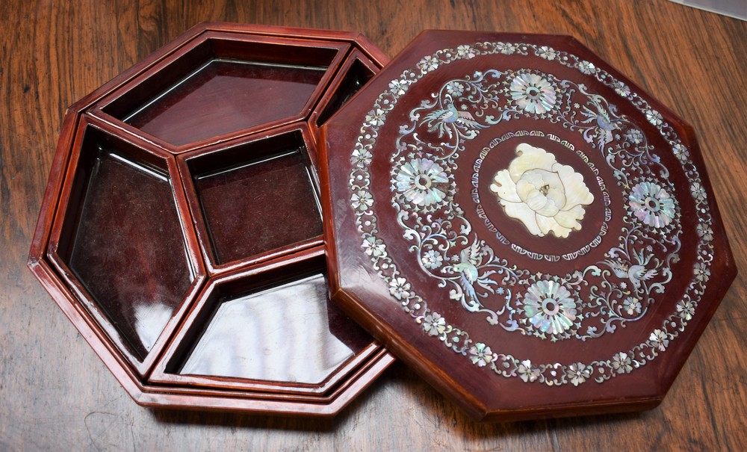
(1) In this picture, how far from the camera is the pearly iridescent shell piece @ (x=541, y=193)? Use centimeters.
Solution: The range from the camera to the pearly iridescent shell piece @ (x=541, y=193) is 55.1 cm.
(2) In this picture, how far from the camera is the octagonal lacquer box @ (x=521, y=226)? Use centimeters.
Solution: The range from the camera to the octagonal lacquer box @ (x=521, y=226) is 53.7 cm.
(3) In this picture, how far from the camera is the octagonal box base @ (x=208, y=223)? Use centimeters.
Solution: The range from the camera to the octagonal box base @ (x=208, y=223) is 57.9 cm.
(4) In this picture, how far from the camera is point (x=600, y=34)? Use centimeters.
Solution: The range from the camera to point (x=600, y=34) is 74.3 cm.
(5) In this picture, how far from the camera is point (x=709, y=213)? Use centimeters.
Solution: The range from the camera to point (x=709, y=213) is 58.2 cm.
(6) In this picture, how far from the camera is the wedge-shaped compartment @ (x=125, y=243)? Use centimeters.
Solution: The range from the camera to the wedge-shaped compartment @ (x=125, y=243) is 56.5 cm.
